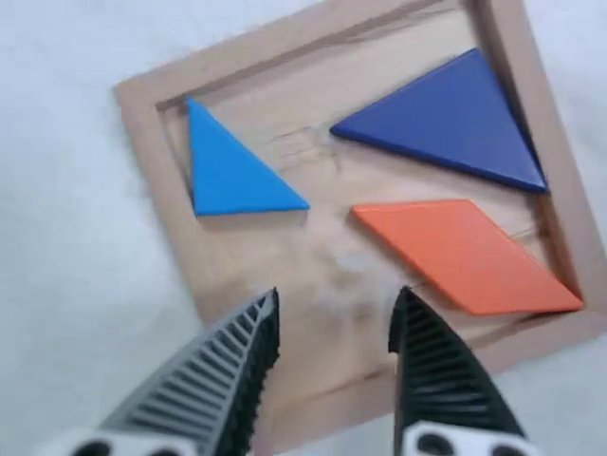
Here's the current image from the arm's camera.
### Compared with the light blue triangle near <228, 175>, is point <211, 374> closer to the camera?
yes

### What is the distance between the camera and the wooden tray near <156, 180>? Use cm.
13.3

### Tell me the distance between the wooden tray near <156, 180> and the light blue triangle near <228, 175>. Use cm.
2.3

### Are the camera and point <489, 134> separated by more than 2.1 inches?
yes

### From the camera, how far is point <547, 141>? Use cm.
12.7

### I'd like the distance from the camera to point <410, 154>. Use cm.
13.0

